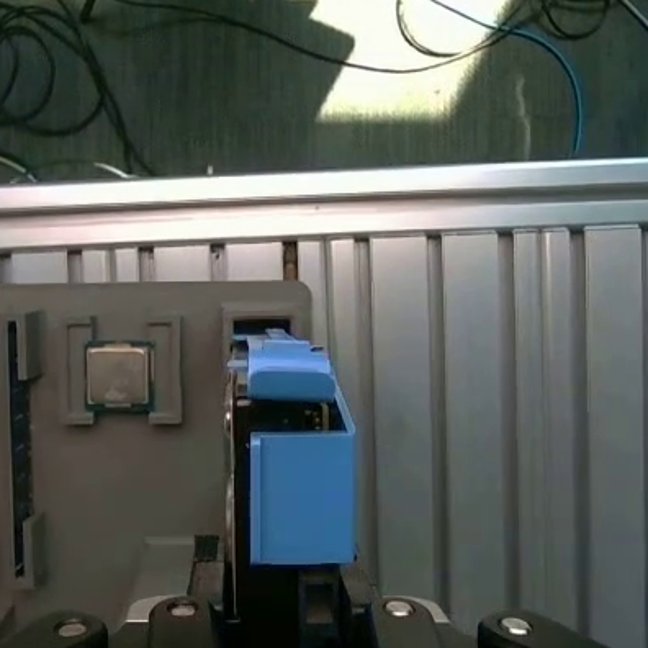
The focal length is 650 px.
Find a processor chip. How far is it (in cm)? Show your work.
Location: (117, 365)
Edge pixels: (118, 342), (118, 409)
Span in pixels = 409 - 342 = 67 px
Actual span ≈ 3.6 cm
Depth = focal length * actual span / span in pixels = 650 * 3.6 / 67 = 34.9 cm
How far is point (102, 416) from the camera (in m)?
0.353
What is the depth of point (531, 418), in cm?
36.1
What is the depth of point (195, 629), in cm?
10.2
